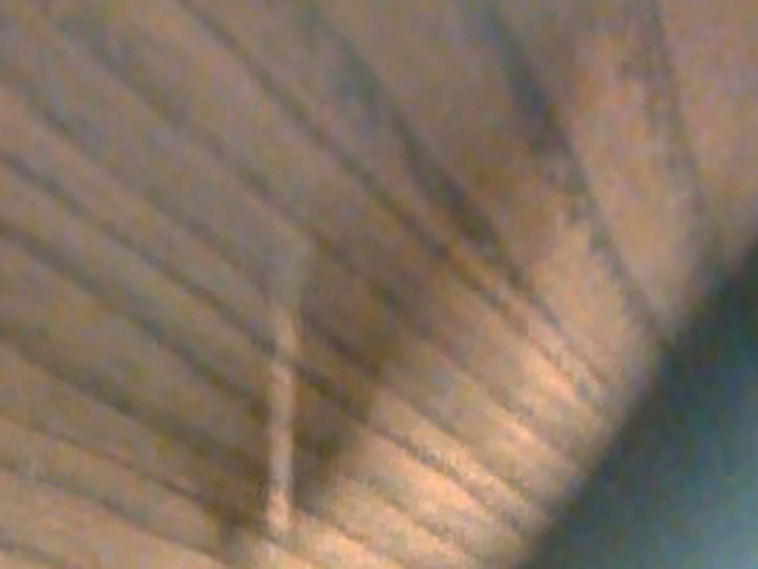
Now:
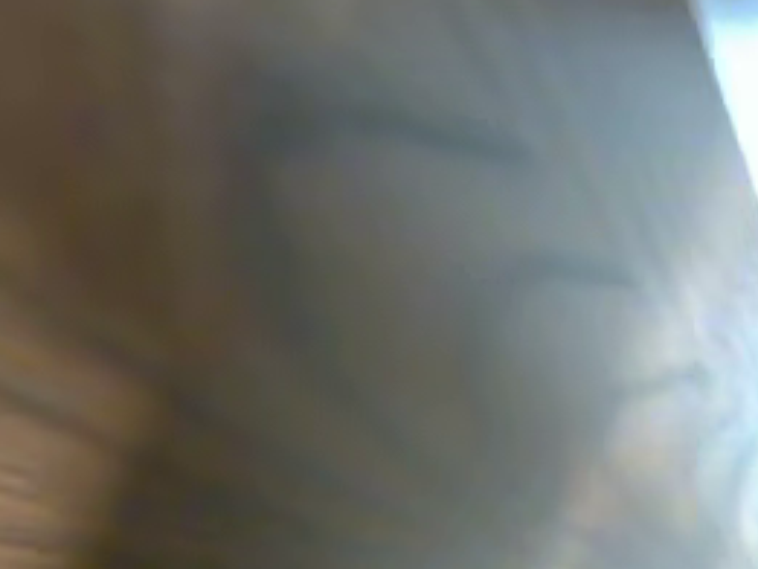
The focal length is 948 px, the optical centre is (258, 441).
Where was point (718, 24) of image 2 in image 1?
out of view
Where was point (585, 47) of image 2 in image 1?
out of view
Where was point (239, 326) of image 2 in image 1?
out of view
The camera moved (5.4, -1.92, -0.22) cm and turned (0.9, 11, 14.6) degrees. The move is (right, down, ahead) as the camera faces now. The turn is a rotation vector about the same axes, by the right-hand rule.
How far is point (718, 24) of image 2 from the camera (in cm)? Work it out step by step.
Same point in image 1: out of view, so can't triangulate
Depth ≈ 26.5 cm
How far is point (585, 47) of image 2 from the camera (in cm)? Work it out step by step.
Same point in image 1: out of view, so can't triangulate
Depth ≈ 21.4 cm
